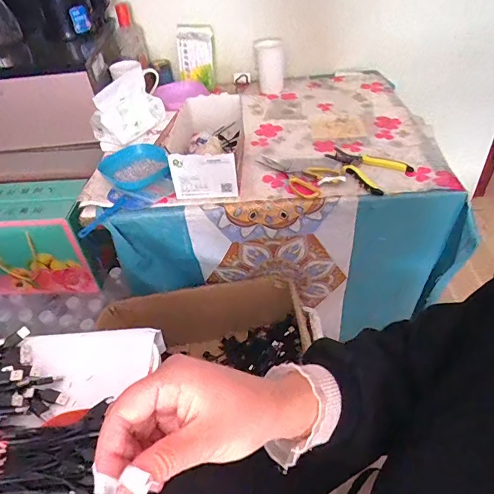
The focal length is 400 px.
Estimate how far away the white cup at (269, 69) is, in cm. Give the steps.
Edge pixels: (267, 38), (275, 95)
True span ~ 15.4 cm
Span in the image = sqrt((275 - 267)**2 + (95 - 38)**2) = 58 px
Depth = focal length * true span / span in the image = 400 * 15.4 / 58 = 106.2 cm
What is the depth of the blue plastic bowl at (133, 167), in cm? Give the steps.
Edge pixels: (105, 179), (165, 150)
True span ~ 13.8 cm
Span in the image = sqrt((165 - 105)**2 + (179 - 150)**2) = 67 px
Depth = focal length * true span / span in the image = 400 * 13.8 / 67 = 82.4 cm
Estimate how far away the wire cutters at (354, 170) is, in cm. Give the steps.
Edge pixels: (325, 154), (411, 173)
True span ~ 17.7 cm
Span in the image = sqrt((411 - 325)**2 + (173 - 154)**2) = 88 px
Depth = focal length * true span / span in the image = 400 * 17.7 / 88 = 80.5 cm
